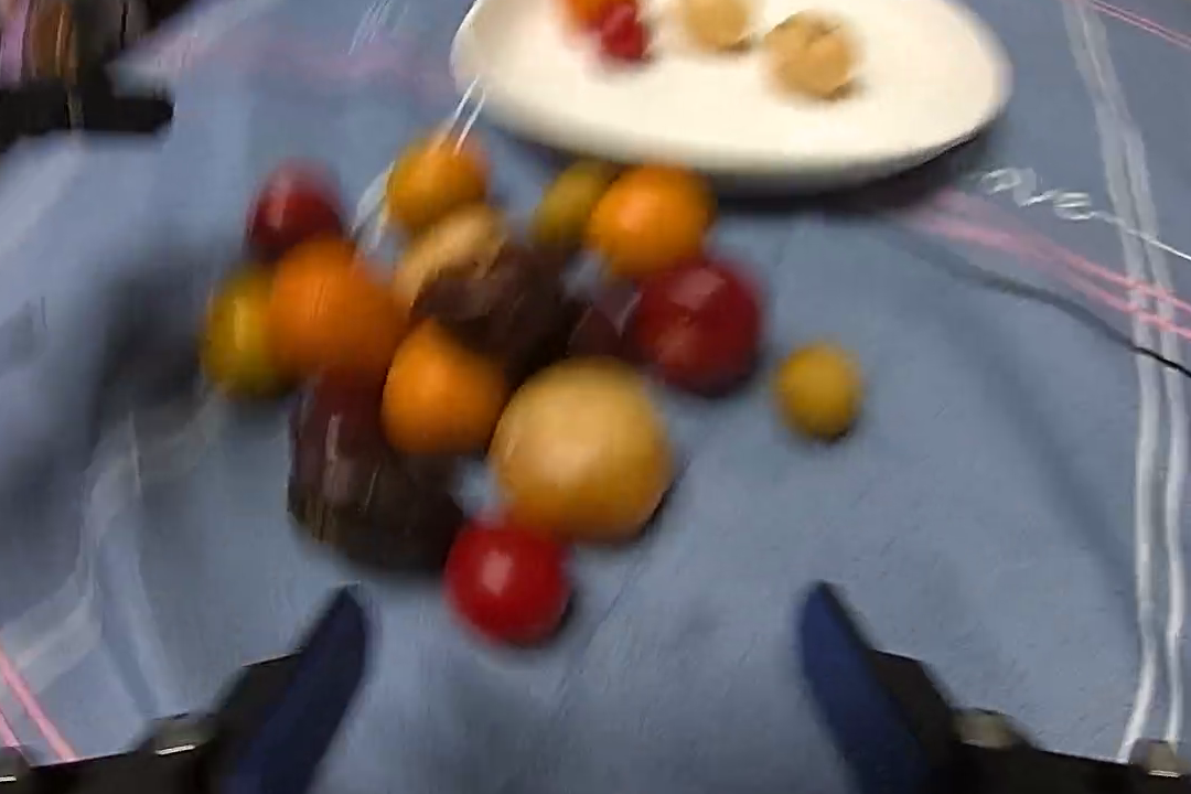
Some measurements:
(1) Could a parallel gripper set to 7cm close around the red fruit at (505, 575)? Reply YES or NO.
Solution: YES.
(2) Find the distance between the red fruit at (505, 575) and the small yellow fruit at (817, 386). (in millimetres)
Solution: 94mm.
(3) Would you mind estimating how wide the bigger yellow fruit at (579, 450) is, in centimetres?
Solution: 4.4cm.
